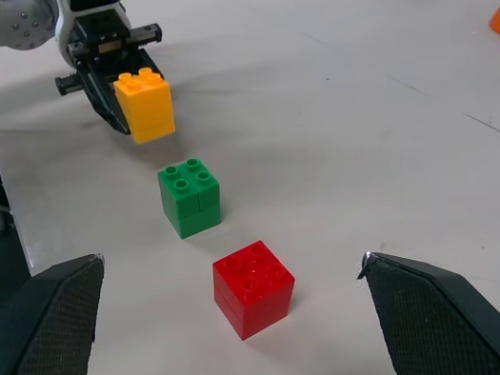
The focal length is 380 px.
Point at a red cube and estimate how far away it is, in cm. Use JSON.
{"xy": [252, 284], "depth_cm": 18.4}
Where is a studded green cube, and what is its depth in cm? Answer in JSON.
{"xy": [189, 187], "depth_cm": 23.3}
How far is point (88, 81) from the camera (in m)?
0.28
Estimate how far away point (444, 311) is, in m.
0.07
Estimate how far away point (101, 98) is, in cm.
27.6
